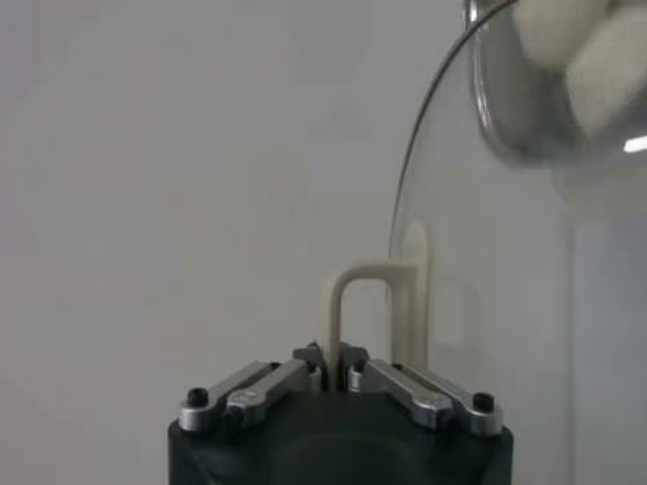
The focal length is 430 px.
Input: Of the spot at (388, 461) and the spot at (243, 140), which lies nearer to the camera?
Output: spot at (388, 461)
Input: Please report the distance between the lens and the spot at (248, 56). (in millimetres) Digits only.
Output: 587
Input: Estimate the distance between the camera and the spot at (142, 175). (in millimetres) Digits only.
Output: 580
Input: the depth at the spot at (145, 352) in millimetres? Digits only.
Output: 576
